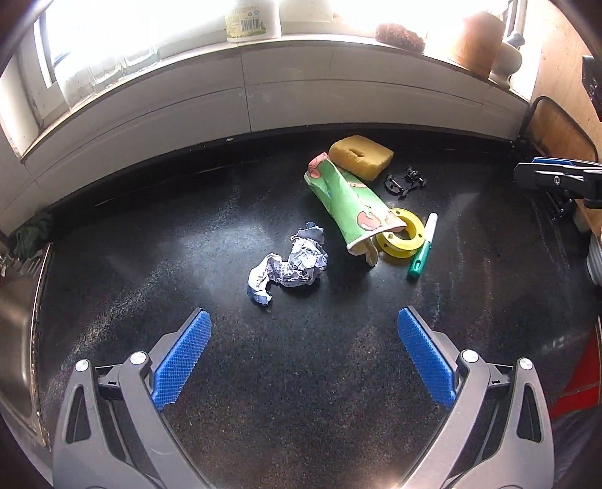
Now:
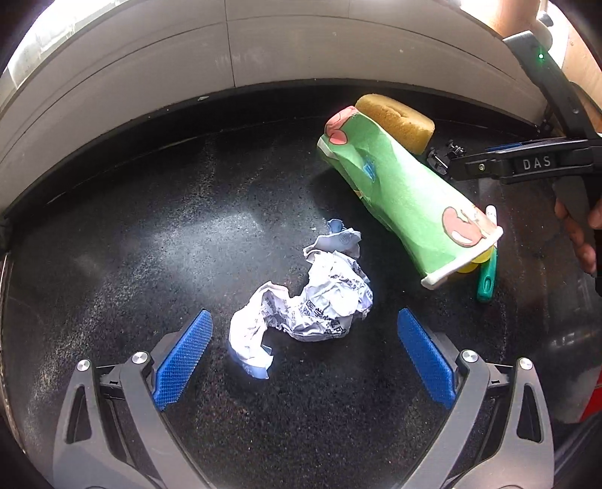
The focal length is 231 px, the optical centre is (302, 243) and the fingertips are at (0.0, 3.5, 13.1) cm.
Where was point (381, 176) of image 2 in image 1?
[332, 197]
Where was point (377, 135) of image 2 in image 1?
[333, 173]
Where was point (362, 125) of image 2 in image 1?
[327, 166]
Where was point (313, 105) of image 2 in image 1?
[306, 145]
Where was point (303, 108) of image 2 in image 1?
[300, 147]
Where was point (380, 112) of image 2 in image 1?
[344, 154]
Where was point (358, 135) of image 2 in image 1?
[325, 172]
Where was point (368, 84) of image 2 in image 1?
[346, 126]
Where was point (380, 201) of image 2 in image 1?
[332, 210]
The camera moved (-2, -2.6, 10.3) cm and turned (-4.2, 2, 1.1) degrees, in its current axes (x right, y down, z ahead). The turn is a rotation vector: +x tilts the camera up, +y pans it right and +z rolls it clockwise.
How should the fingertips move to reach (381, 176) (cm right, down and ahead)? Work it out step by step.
Same point in image 1: (332, 197)
Lens distortion: small
Corrected for the turn = (332, 197) rotated by (4.2, -2, -1.1) degrees = (323, 179)
Disparity in x = 323 - 381 = -58 px
Pixels from centre = 323 - 302 = 21 px
Depth = (focal length · move right - pixels from centre · move ahead) / disparity = (231 · (-2) - 21 · 10.3) / (-58) = (-462 - 216.3) / (-58) = -678.3 / (-58) = 11.7 cm
Right of the camera ≈ 4.3 cm
Down from the camera ≈ -3.7 cm
Offset = (right, down, depth) - fingertips = (4.3, -3.7, 11.7) - (0.0, 3.5, 13.1) = (4.3, -7.2, -1.4) cm
Between the fingers? no
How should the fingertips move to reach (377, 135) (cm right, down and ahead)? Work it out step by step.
Same point in image 1: (333, 173)
Lens distortion: too large to triangulate
Depth ≈ 11.7 cm
Right of the camera ≈ 4.3 cm
Down from the camera ≈ -6.2 cm
Offset = (right, down, depth) - fingertips = (4.3, -6.2, 11.7) - (0.0, 3.5, 13.1) = (4.3, -9.7, -1.4) cm
Between the fingers? no
